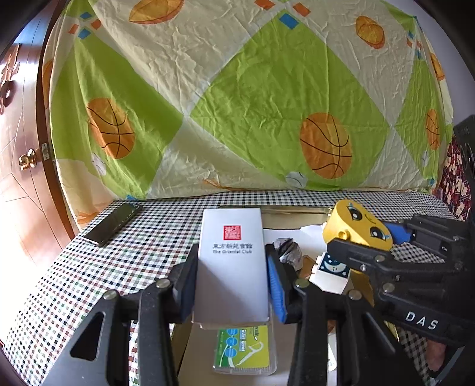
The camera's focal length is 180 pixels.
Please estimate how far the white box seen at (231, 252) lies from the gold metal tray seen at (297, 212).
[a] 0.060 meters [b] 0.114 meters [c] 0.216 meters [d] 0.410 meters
c
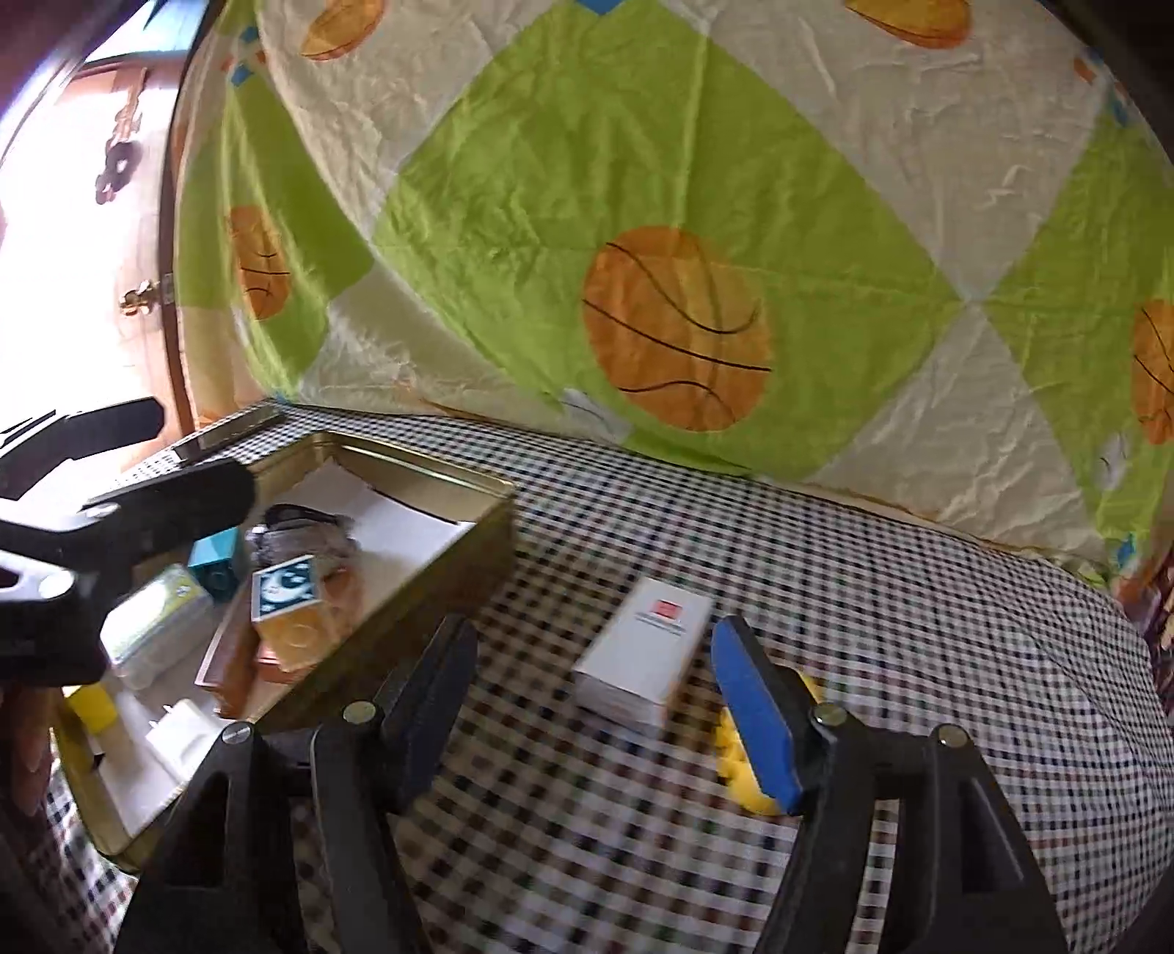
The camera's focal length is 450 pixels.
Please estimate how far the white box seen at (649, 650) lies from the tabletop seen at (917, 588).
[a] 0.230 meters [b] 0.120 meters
a
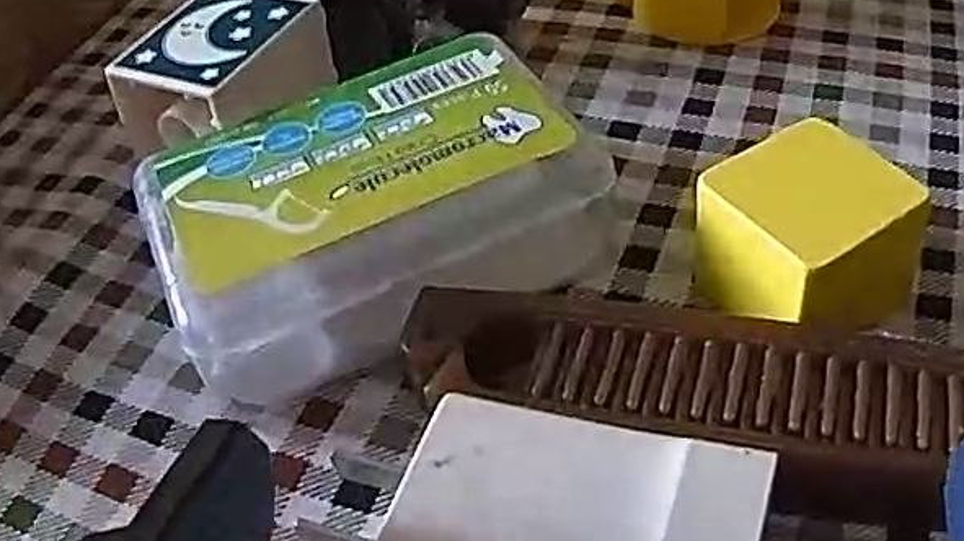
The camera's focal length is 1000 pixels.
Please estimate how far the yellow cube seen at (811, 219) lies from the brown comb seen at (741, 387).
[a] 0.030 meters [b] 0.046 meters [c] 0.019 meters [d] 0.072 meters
a
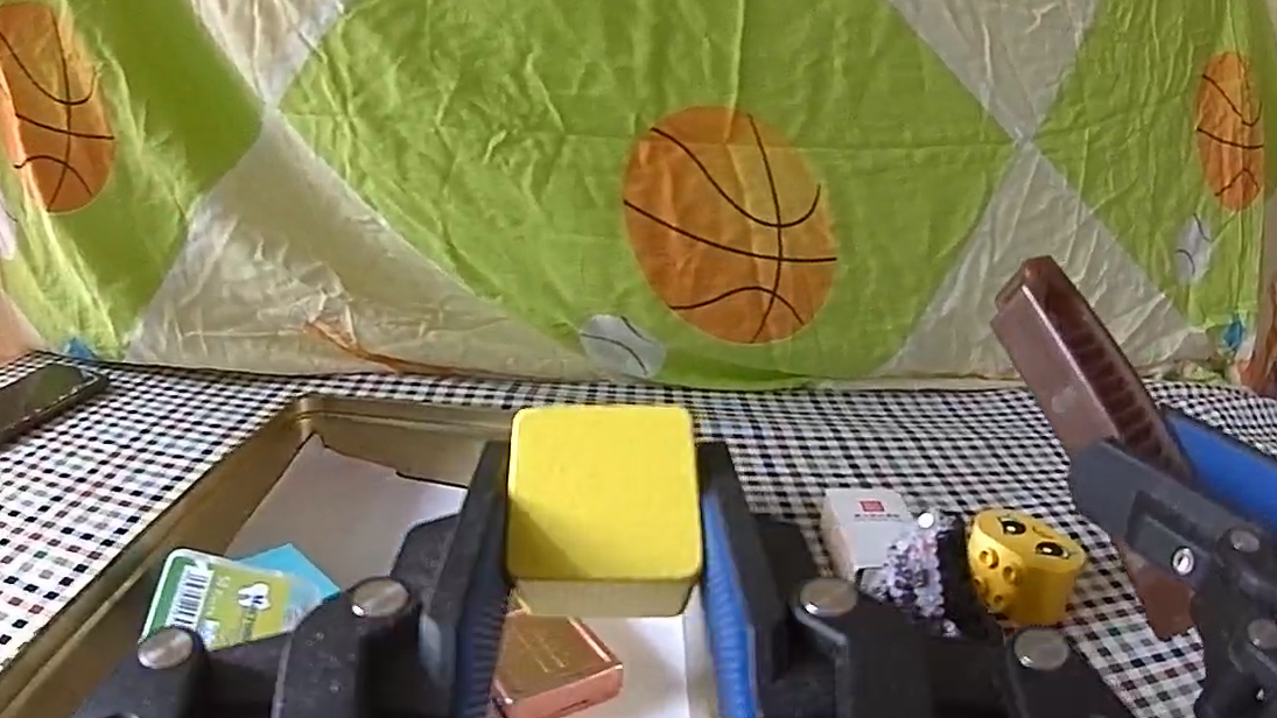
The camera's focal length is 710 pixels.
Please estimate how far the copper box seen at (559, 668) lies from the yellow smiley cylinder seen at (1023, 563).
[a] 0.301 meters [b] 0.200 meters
b
